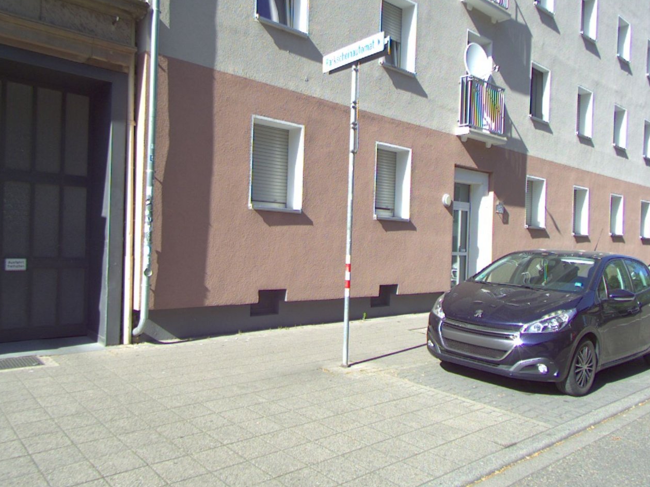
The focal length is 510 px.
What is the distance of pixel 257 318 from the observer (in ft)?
26.7

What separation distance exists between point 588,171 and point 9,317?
621 inches

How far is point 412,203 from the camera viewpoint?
34.6 ft

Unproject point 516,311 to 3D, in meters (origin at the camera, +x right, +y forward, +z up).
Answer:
(1.95, 5.52, -0.67)

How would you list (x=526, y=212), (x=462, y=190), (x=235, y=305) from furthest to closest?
(x=526, y=212)
(x=462, y=190)
(x=235, y=305)

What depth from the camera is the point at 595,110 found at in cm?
1647

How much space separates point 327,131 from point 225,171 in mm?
2199

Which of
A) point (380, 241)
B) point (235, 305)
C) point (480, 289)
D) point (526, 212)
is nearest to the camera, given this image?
point (480, 289)

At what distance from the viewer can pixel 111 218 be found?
20.9 ft

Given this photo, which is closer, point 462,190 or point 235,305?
point 235,305

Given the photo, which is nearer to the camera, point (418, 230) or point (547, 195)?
point (418, 230)

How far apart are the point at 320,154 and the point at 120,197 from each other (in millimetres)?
3544

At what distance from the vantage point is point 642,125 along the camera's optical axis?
19.2m

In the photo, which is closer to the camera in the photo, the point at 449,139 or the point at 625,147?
the point at 449,139

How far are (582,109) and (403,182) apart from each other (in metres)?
9.06

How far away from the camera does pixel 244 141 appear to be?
25.1 feet

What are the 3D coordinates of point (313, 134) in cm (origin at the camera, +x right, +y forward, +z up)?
(-21, 860, 176)

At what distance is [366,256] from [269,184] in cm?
238

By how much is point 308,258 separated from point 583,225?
450 inches

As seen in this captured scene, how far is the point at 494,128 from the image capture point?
477 inches

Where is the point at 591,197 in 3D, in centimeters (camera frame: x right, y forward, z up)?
(800, 1650, 134)

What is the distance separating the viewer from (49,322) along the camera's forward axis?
6.63m

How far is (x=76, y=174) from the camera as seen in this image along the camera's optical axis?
6.79m
